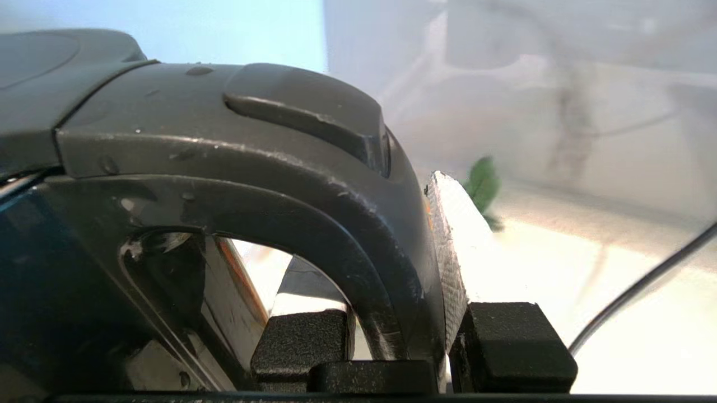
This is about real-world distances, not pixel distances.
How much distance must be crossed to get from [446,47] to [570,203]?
0.232m

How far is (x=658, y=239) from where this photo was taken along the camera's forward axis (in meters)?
0.390

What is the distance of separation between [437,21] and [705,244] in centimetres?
36.5

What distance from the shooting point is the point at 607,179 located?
15.43 inches

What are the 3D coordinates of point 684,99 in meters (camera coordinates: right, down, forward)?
(0.293, -0.096, 0.321)

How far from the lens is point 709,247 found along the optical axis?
14.71 inches

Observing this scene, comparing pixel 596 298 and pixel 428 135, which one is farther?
pixel 428 135

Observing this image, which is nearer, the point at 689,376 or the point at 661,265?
the point at 689,376

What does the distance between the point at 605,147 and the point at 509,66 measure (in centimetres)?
13.2

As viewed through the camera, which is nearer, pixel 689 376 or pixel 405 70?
pixel 689 376

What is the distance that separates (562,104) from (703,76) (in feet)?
0.348

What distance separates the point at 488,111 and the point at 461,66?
2.31 inches

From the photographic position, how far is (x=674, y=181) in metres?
0.365

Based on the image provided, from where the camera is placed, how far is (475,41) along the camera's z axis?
14.32 inches

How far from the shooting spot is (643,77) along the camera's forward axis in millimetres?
324

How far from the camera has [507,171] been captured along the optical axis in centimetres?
43.6

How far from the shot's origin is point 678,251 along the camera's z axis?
1.255 ft

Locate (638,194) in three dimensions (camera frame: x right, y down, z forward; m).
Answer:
(0.302, -0.013, 0.387)

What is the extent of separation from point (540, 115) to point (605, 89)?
60mm

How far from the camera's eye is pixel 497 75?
0.375 m

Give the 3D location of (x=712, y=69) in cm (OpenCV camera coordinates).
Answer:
(29.7, -11.6, 30.1)
